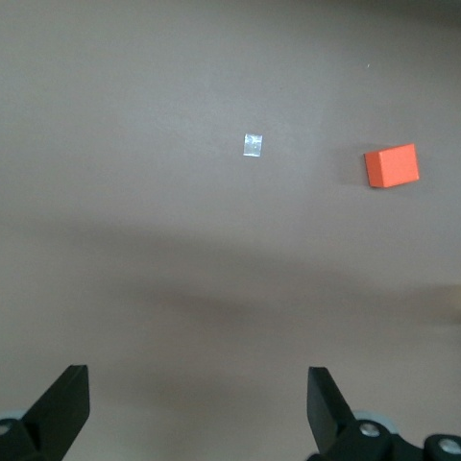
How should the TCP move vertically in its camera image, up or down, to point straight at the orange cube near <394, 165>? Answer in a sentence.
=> In the wrist camera frame, the gripper points at the orange cube near <394, 165> by going up.
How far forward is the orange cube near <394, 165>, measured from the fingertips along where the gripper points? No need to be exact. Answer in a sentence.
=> Measured along the approach axis, the fingertips are short of the orange cube near <394, 165> by 0.35 m.
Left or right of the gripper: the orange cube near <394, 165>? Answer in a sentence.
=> The lateral correction needed for the orange cube near <394, 165> is to the right.
